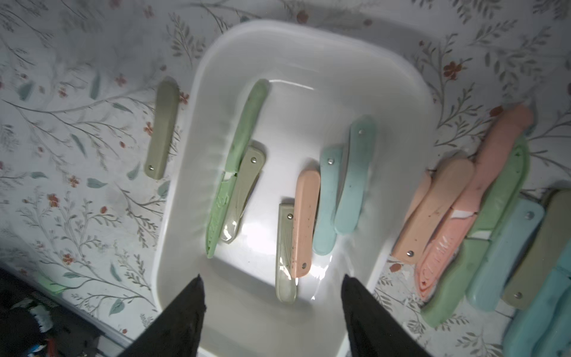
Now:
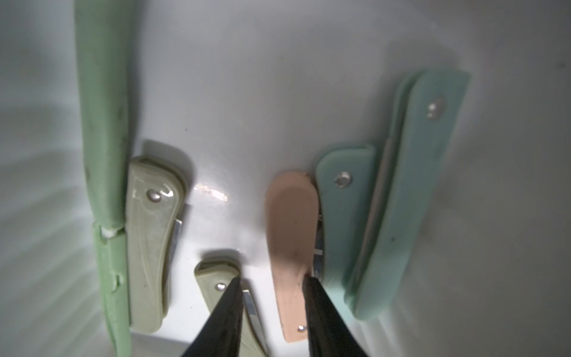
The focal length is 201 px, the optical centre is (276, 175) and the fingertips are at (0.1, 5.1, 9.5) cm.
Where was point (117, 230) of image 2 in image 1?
[234, 173]
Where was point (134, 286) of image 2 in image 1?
[231, 205]
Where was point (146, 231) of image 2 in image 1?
[245, 176]
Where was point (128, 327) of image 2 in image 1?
[219, 234]
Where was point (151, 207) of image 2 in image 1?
[251, 165]
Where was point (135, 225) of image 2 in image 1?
[241, 172]
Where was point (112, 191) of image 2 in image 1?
[239, 155]
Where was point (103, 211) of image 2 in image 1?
[232, 163]
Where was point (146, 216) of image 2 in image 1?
[247, 169]
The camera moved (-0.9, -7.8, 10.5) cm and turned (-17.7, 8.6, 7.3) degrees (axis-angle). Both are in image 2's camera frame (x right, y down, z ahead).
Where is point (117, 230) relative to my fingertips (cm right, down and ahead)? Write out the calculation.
Same point in image 1: (234, 173)
Lens distortion: small
Corrected for the turn = (234, 173) rotated by (17.7, -8.6, -7.3) degrees = (194, 115)
Shift in y = 115 - 230 = -115 px
Pixels from centre = 115 - 175 = -60 px
Depth = (focal length * move down - pixels from centre * move ahead) / shift = (201 * (-7.8) - (-60) * 10.5) / (-115) = (-1567.8 - (-630)) / (-115) = -937.8 / (-115) = 8.2 cm
Right of the camera = (x - centre x) * depth / focal length = (117 - 276) * 8.2 / 201 = -6.5 cm
Down from the camera = (y - centre y) * depth / focal length = (230 - 175) * 8.2 / 201 = 2.2 cm
From the fingertips = (right, down, depth) - fingertips = (-6.5, 2.2, 8.2) - (0.1, 5.1, 9.5) = (-6.6, -2.9, -1.3) cm
Between the fingers? no
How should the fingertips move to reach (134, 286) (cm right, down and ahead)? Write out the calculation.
Same point in image 1: (231, 205)
Lens distortion: small
Corrected for the turn = (231, 205) rotated by (17.7, -8.6, -7.3) degrees = (198, 150)
Shift in y = 150 - 286 = -136 px
Pixels from centre = 150 - 175 = -25 px
Depth = (focal length * move down - pixels from centre * move ahead) / shift = (201 * (-7.8) - (-25) * 10.5) / (-136) = (-1567.8 - (-262.5)) / (-136) = -1305.3 / (-136) = 9.6 cm
Right of the camera ≈ -6.8 cm
Down from the camera ≈ 5.0 cm
From the fingertips = (right, down, depth) - fingertips = (-6.8, 5.0, 9.6) - (0.1, 5.1, 9.5) = (-6.9, -0.1, 0.1) cm
Between the fingers? no
